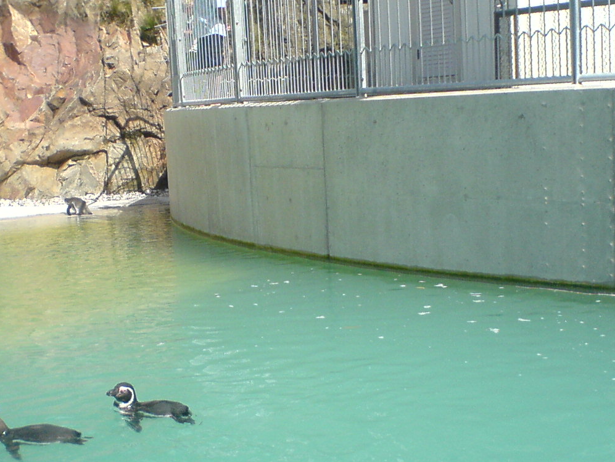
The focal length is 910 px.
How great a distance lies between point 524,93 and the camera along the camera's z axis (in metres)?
7.64

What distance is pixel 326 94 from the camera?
9348mm

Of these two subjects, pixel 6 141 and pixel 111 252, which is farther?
pixel 6 141

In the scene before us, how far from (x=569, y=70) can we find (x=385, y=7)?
2158 mm

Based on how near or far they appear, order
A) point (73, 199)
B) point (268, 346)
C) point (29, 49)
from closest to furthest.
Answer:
point (268, 346)
point (73, 199)
point (29, 49)

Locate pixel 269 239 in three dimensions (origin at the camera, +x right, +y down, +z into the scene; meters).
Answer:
(-0.44, 0.10, 10.28)

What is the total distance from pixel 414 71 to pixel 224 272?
9.00ft

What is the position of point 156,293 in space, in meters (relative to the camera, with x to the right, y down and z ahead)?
(-1.40, 0.57, 8.37)

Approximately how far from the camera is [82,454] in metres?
4.63

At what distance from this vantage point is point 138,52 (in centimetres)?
1827

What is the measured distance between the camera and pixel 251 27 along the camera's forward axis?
1064 cm

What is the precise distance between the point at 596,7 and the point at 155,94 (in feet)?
38.0

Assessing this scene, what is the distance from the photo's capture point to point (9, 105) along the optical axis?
17.6 meters

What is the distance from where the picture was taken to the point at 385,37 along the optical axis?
907cm

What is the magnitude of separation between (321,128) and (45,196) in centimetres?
958

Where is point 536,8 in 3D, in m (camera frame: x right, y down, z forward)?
(2.12, -2.06, 8.52)

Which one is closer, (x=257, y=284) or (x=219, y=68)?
(x=257, y=284)

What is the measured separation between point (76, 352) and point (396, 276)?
3.31 meters

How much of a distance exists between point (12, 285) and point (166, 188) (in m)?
9.13

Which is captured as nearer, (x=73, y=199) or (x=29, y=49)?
(x=73, y=199)

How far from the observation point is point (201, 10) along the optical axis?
11928mm

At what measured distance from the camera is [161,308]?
774cm

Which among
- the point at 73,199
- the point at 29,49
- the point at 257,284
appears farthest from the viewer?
the point at 29,49
